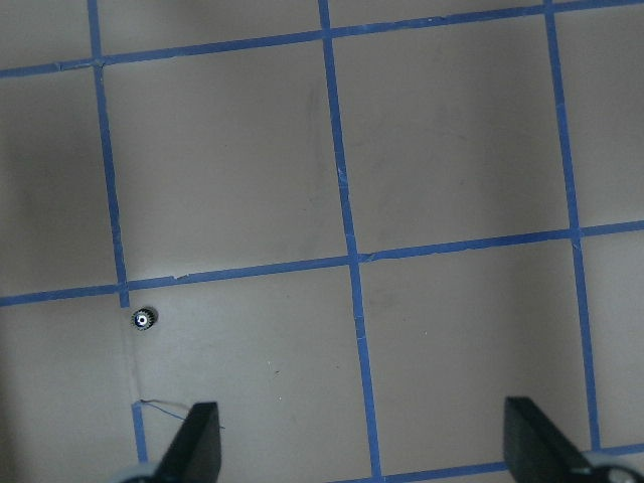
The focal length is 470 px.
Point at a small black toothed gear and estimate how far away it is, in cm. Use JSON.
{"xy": [144, 317], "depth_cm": 49.0}
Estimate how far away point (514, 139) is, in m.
0.495
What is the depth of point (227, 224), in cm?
49.5
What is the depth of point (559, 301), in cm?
50.0
